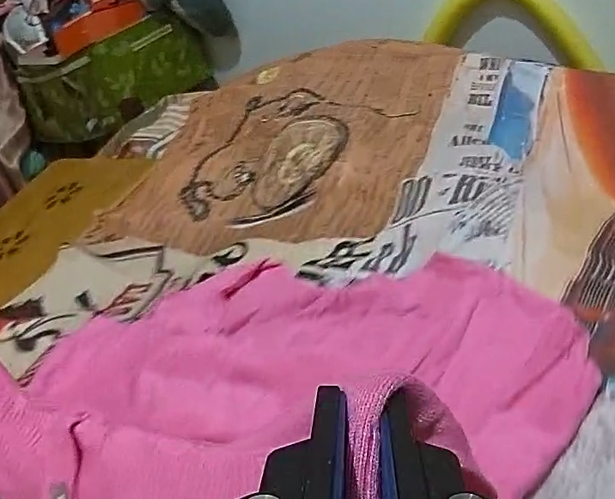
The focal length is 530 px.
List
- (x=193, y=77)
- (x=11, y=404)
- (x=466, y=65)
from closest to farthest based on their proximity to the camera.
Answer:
(x=11, y=404) < (x=466, y=65) < (x=193, y=77)

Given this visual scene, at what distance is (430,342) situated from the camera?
0.30m

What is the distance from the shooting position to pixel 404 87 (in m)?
0.65

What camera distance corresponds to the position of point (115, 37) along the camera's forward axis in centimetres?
142.6

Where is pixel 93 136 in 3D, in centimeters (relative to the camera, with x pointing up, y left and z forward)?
(37.2, 70.5, 161.8)

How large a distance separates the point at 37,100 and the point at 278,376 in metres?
1.76

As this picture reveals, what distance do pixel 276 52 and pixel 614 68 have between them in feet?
3.39

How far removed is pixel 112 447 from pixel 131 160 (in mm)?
780

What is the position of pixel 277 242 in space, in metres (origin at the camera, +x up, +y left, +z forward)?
(0.007, 0.028, 0.498)

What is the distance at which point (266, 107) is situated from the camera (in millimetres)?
694

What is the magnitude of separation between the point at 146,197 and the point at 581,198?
506mm

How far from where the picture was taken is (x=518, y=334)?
274mm

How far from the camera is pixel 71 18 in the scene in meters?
1.44

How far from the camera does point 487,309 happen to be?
0.29 metres

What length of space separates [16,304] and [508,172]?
54.8 centimetres

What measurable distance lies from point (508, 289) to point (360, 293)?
0.311 feet

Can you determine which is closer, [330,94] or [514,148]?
[514,148]

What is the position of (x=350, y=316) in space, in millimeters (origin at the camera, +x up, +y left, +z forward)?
(-42, -27, 333)

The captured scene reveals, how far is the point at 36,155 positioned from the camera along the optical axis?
172.3cm

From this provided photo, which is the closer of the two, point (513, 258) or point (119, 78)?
point (513, 258)

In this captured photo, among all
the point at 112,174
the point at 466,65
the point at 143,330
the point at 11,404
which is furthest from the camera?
the point at 112,174

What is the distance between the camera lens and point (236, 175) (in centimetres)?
66.0

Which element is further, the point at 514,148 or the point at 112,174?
the point at 112,174
